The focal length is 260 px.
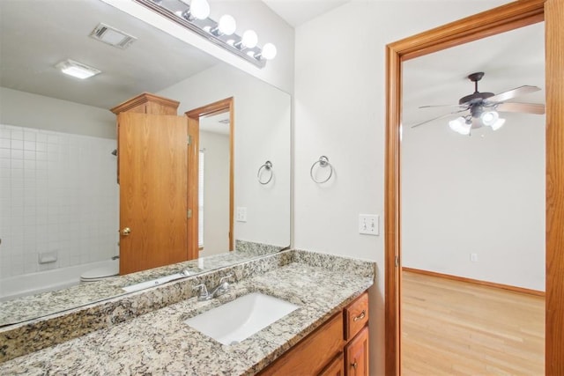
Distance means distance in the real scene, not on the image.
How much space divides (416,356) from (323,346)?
1.50 meters

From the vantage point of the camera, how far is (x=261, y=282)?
141 centimetres

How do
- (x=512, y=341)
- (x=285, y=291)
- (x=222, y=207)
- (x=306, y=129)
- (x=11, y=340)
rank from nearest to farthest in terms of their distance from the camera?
(x=11, y=340) < (x=285, y=291) < (x=222, y=207) < (x=306, y=129) < (x=512, y=341)

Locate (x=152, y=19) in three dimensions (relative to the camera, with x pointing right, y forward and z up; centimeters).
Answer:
(-54, 109, 70)

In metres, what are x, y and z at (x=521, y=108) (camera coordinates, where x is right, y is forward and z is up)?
(2.25, 2.45, 0.74)

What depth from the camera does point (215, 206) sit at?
57.3 inches

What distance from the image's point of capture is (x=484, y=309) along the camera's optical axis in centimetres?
291

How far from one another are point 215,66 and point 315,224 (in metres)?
1.11

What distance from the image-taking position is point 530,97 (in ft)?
10.2

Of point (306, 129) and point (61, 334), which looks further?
point (306, 129)

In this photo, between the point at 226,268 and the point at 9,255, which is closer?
the point at 9,255

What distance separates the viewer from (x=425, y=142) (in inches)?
167

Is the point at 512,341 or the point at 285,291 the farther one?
the point at 512,341

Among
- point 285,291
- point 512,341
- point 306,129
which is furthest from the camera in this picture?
point 512,341

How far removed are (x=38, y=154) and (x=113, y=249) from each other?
0.40 m

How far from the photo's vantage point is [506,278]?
11.6 ft

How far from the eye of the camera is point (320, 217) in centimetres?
170

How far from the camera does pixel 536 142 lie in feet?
11.1

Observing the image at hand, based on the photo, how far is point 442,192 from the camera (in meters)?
4.06

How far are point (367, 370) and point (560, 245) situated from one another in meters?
1.05

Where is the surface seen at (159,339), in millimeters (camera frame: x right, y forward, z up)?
(-395, 838, -487)

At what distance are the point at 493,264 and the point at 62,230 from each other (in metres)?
4.69

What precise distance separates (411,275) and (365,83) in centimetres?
368
